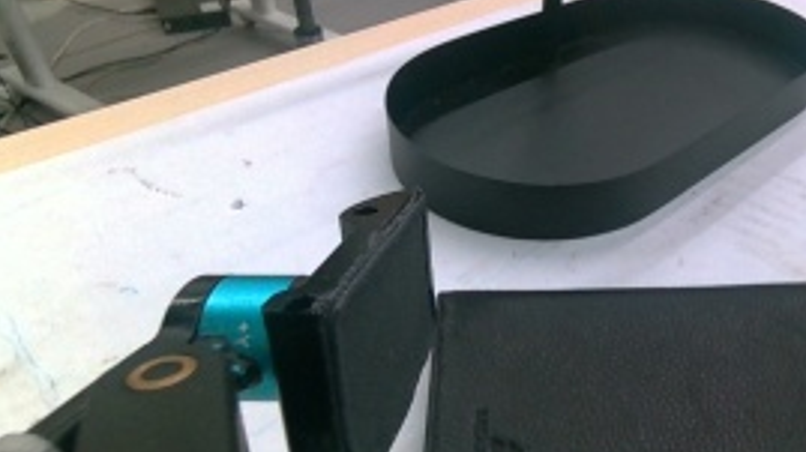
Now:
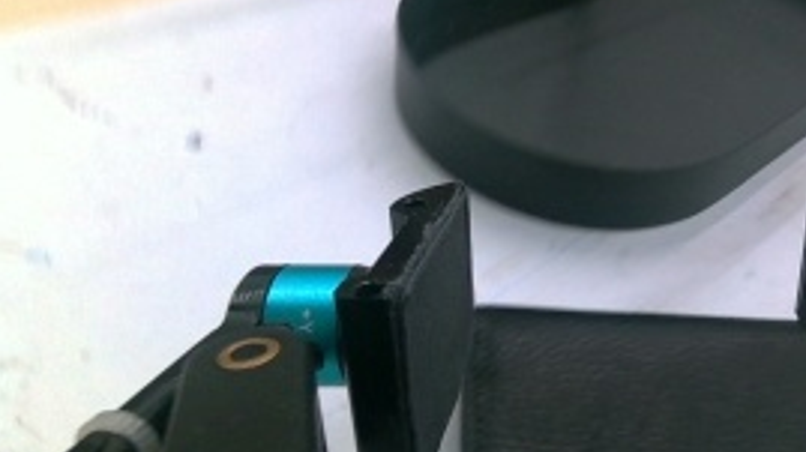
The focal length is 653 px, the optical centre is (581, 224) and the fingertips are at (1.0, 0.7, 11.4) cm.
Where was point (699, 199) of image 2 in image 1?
[636, 208]
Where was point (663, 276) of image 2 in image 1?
[607, 269]
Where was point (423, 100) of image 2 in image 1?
[411, 158]
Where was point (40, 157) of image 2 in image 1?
[127, 225]
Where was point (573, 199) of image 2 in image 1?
[528, 214]
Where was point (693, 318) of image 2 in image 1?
[635, 290]
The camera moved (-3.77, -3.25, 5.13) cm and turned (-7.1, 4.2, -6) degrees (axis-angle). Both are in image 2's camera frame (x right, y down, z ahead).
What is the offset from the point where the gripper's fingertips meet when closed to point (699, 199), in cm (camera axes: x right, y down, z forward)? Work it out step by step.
Match in image 1: (636, 208)
Lens distortion: small
Without the rotation = (636, 208) rotated by (7.1, -4.2, 6) degrees = (594, 130)
Shift in x = 594 - 699 = -105 px
Pixels from centre = 594 - 581 = 13 px
Depth = (focal length * move right - pixels from centre * move ahead) / shift = (653 * (-3.77) - 13 * 5.13) / (-105) = (-2461.81 - 66.69) / (-105) = -2528.5 / (-105) = 24.1 cm
Right of the camera = (x - centre x) * depth / focal length = (699 - 581) * 24.1 / 653 = 4.4 cm
Down from the camera = (y - centre y) * depth / focal length = (199 - 224) * 24.1 / 653 = -0.9 cm
Offset = (right, down, depth) - fingertips = (4.4, -0.9, 24.1) - (1.0, 0.7, 11.4) = (3.4, -1.6, 12.7) cm
Between the fingers? no
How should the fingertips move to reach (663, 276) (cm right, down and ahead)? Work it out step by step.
Match in image 1: (607, 269)
Lens distortion: small
Without the rotation = (607, 269) rotated by (7.1, -4.2, 6) degrees = (559, 188)
Shift in x = 559 - 663 = -104 px
Pixels from centre = 559 - 581 = -22 px
Depth = (focal length * move right - pixels from centre * move ahead) / shift = (653 * (-3.77) - (-22) * 5.13) / (-104) = (-2461.81 - (-112.86)) / (-104) = -2348.95 / (-104) = 22.6 cm
Right of the camera = (x - centre x) * depth / focal length = (663 - 581) * 22.6 / 653 = 2.8 cm
Down from the camera = (y - centre y) * depth / focal length = (276 - 224) * 22.6 / 653 = 1.8 cm
Offset = (right, down, depth) - fingertips = (2.8, 1.8, 22.6) - (1.0, 0.7, 11.4) = (1.8, 1.1, 11.2) cm
Between the fingers? no
